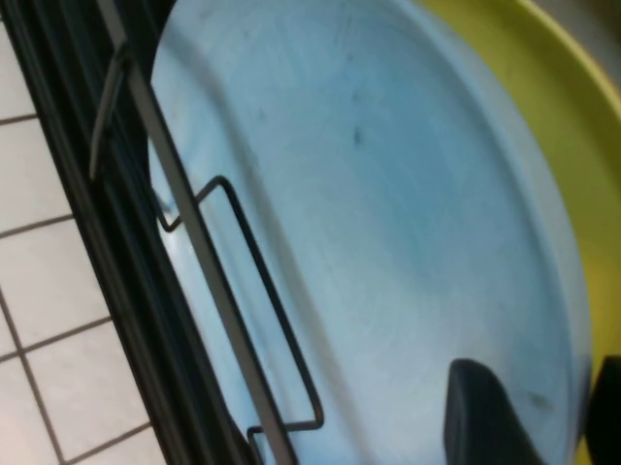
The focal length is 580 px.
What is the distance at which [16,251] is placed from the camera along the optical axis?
26.8 cm

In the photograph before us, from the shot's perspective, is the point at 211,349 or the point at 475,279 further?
the point at 211,349

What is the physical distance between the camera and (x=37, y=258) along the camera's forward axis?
0.888 ft

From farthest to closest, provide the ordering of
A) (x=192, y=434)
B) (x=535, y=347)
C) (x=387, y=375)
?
(x=192, y=434) > (x=387, y=375) > (x=535, y=347)

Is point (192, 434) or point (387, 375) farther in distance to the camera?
point (192, 434)

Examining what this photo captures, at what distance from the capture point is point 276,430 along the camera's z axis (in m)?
0.159

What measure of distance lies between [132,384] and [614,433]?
0.220m

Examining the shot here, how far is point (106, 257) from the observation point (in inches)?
10.73

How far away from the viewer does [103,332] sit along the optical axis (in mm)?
275

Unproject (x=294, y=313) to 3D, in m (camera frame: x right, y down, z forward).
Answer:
(-0.003, 0.027, 0.209)

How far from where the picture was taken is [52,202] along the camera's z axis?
284 millimetres

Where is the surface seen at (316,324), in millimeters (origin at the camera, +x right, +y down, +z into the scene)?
(5, 29, 199)

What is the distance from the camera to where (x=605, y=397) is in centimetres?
10.9

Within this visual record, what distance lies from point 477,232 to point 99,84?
0.216m

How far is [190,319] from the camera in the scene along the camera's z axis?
276mm

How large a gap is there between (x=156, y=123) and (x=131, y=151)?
125 mm

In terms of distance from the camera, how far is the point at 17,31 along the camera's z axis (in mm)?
294

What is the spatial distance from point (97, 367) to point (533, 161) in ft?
0.717

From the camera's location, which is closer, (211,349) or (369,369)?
(369,369)

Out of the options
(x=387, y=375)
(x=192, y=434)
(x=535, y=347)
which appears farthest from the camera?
(x=192, y=434)

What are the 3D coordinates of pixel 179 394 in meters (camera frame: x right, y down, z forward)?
(-0.056, 0.072, 0.270)

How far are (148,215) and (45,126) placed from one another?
2.82 inches

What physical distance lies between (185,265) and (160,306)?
22 millimetres
